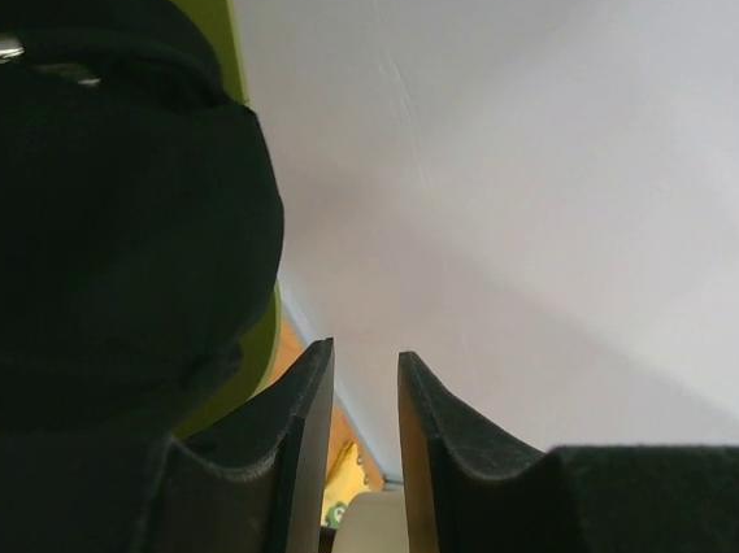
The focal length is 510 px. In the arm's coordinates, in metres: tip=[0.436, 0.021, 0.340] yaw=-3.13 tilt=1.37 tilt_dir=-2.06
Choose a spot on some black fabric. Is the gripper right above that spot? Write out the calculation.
Black fabric: pixel (114, 213)
Spot straight below the gripper: (95, 357)
Gap right in the picture ~ -0.010 m (measured in the arm's xy plane; from this camera angle, the point appears right of the landing spot)
Gap up in the picture ~ 0.052 m
Picture right, in the arm's axes = (cos(yaw), sin(yaw)) = (cos(-3.13), sin(-3.13)) = (-1.000, -0.012)
Picture up, in the arm's axes = (-sin(yaw), cos(yaw)) = (0.012, -1.000)
Move = gap right * picture right + gap up * picture up = -0.010 * (-1.000, -0.012) + 0.052 * (0.012, -1.000) = (0.011, -0.052) m
Goal = tip + move = (0.436, 0.021) + (0.011, -0.052) = (0.447, -0.031) m
Distance to move = sqrt(0.011**2 + (-0.052)**2) = 0.053 m
Lined up (within 0.02 m)? 0.053 >= 0.02, so no
